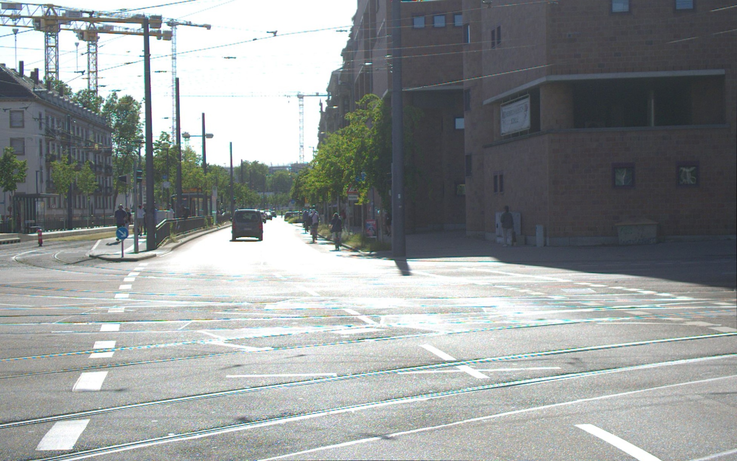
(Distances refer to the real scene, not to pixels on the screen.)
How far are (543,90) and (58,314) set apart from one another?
37973 millimetres

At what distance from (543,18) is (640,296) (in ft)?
108

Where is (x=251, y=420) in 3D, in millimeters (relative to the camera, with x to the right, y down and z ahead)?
(-883, 1492, 10151)

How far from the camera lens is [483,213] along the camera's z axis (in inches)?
2630

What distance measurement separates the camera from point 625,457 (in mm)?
7786

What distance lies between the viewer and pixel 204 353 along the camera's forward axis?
1485 centimetres

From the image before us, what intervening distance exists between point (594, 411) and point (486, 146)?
186ft

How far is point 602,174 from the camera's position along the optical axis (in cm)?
5063

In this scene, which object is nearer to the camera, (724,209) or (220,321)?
(220,321)

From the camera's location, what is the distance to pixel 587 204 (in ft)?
166

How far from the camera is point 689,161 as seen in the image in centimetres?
5002

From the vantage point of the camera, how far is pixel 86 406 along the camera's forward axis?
10.9m

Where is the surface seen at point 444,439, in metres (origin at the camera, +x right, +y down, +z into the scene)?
(0.53, 1.44, 8.93)

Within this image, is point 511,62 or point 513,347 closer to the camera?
point 513,347

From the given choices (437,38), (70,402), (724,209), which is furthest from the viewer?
(437,38)

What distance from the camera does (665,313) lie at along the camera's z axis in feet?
60.4

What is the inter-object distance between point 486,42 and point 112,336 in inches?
2006

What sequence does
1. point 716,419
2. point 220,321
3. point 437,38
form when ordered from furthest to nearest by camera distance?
point 437,38 → point 220,321 → point 716,419

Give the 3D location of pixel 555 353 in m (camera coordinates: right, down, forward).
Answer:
(2.01, 1.34, 13.97)

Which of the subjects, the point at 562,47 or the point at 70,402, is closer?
the point at 70,402

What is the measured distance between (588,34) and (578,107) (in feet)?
10.2

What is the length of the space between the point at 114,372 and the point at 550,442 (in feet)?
19.6

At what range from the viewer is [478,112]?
220ft
